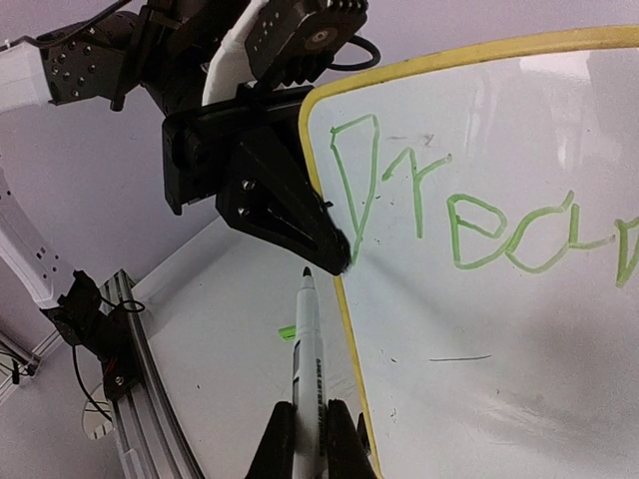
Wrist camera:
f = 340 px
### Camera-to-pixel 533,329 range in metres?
It's roughly 0.108 m from the lens.

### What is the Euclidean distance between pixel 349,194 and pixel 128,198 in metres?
The distance is about 0.566 m.

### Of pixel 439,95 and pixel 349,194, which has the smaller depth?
The nearer one is pixel 439,95.

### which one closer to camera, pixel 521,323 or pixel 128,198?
Going with pixel 521,323.

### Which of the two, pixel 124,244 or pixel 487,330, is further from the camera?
Looks like pixel 124,244.

